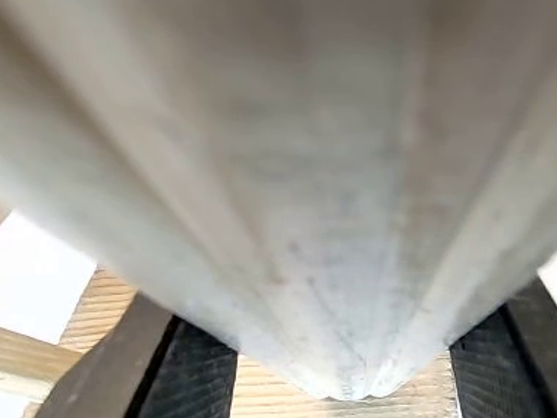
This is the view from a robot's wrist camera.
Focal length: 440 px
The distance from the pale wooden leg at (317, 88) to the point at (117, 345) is 4.8 centimeters.
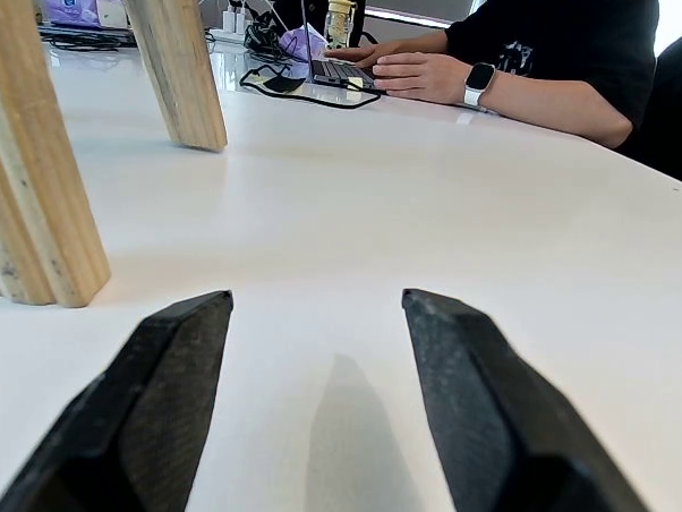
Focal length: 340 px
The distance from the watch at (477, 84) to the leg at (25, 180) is 69.1 centimeters.
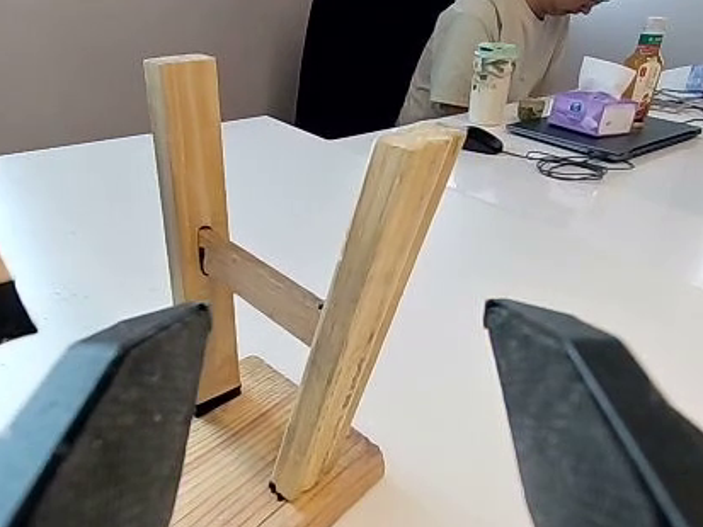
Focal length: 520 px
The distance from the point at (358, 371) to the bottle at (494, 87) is 84.9 centimeters.
